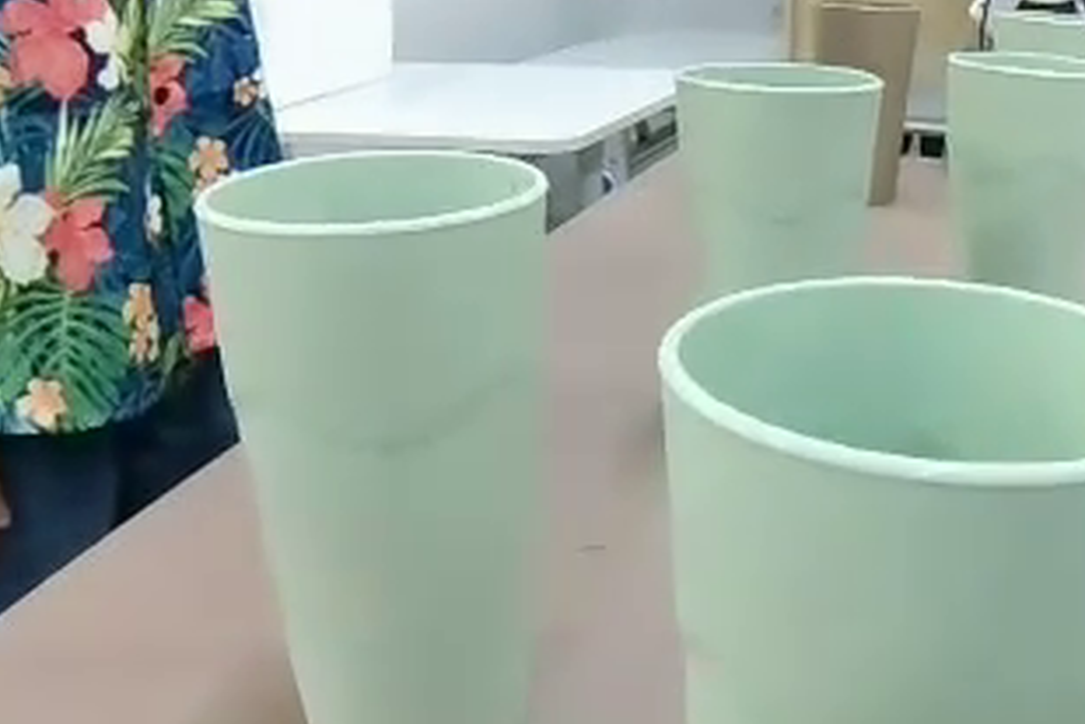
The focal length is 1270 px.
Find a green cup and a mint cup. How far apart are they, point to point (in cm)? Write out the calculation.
Green cup: at (775, 138), depth ≈ 49.6 cm
Mint cup: at (932, 473), depth ≈ 16.2 cm
Difference in the image plane ≈ 12.1 cm
Depth difference = 49.6 - 16.2 = 33.4 cm
Total distance = √(difference in the image plane² + depth difference²) = √(12.1² + 33.4²) = 35.5 cm
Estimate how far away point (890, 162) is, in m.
1.014
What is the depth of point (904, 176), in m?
1.107
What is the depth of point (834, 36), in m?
0.955
